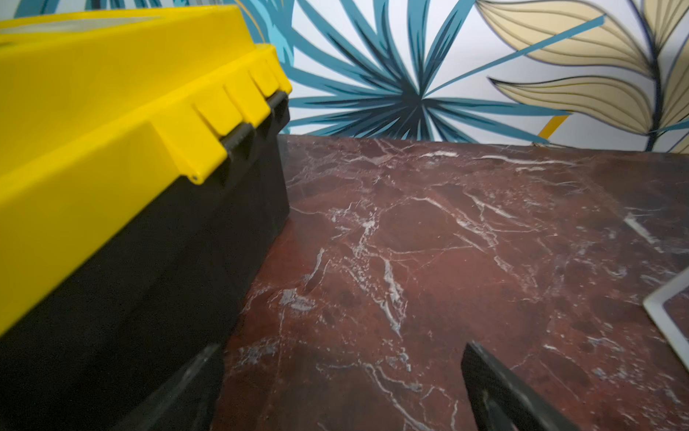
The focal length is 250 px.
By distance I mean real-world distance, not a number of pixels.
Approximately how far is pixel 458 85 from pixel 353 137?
0.176 metres

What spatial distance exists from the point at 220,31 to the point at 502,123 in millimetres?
416

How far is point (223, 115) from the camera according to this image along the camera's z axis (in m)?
0.129

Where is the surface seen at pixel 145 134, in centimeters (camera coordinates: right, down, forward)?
(-7.6, -2.9, 9.3)

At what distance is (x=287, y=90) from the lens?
0.189m

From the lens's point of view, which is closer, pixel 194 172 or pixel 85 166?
pixel 85 166

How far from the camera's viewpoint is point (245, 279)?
0.660ft

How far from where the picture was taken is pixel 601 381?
163 mm

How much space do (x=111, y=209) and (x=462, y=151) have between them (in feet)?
1.307

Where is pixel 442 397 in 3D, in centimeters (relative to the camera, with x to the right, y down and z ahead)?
(6.3, 10.9, 16.0)

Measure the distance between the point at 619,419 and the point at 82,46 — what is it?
1.022ft

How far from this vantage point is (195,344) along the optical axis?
14.6cm

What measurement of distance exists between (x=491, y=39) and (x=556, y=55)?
0.090m

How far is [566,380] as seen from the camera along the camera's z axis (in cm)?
16.4

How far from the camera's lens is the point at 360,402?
0.523 ft

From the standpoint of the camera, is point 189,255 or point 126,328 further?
point 189,255

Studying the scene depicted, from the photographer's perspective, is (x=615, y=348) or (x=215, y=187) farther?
(x=615, y=348)

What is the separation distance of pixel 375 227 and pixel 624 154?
0.388 m

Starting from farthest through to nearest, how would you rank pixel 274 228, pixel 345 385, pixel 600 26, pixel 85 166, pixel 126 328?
pixel 600 26, pixel 274 228, pixel 345 385, pixel 126 328, pixel 85 166

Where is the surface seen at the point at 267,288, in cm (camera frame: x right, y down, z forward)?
(-6.9, 6.1, 21.9)

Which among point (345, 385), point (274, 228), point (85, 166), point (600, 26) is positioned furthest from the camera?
point (600, 26)

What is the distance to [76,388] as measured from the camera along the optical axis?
82 millimetres

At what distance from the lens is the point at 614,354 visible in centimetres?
17.4
